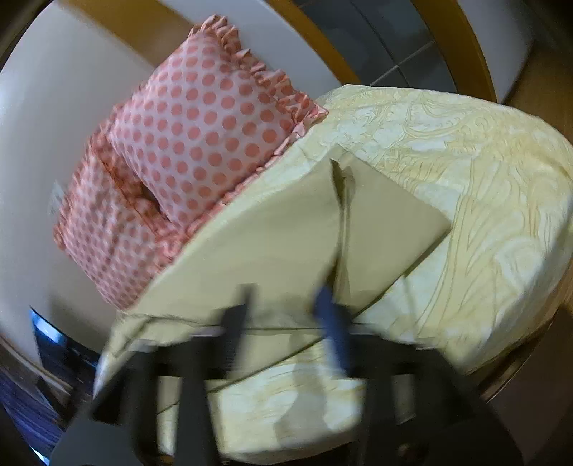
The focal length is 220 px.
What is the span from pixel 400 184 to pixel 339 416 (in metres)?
0.175

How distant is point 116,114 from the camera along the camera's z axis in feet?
1.338

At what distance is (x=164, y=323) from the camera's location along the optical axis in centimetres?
31.5

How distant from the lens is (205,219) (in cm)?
47.4

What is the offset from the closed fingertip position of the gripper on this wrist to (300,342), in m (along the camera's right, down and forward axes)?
(0.009, 0.041, 0.013)

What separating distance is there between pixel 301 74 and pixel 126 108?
0.496 metres

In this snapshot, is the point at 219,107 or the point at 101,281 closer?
the point at 219,107

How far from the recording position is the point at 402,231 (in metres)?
0.137

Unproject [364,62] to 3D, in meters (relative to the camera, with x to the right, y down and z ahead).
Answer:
(0.391, -0.849, 0.799)

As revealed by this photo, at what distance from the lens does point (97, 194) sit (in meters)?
0.461

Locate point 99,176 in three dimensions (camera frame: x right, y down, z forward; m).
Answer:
(-0.540, -0.164, 0.454)

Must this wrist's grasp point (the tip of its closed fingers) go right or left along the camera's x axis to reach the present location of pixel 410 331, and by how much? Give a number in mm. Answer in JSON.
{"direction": "right", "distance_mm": 68}

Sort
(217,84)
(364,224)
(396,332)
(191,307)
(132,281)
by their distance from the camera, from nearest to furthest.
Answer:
(396,332) < (364,224) < (191,307) < (217,84) < (132,281)

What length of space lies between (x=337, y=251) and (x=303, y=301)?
0.046 m

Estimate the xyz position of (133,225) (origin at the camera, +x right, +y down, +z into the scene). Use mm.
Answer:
(-429, -22, 513)

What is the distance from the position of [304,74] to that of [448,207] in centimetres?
61.0

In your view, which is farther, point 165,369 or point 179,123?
point 179,123

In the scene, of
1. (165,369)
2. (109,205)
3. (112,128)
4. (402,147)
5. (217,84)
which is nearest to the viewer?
(165,369)

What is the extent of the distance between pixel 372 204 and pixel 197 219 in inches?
16.55

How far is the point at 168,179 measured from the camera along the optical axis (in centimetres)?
42.6

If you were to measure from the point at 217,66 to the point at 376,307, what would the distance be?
49.4 centimetres

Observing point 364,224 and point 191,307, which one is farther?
point 191,307

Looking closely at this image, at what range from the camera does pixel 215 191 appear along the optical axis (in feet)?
1.476

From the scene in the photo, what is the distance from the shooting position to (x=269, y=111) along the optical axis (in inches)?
15.43

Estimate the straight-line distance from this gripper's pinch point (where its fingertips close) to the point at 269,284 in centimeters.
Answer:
6.5

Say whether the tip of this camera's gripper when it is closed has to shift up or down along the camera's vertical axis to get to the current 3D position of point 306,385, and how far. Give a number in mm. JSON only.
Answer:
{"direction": "down", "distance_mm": 63}

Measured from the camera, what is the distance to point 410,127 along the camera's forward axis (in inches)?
7.54
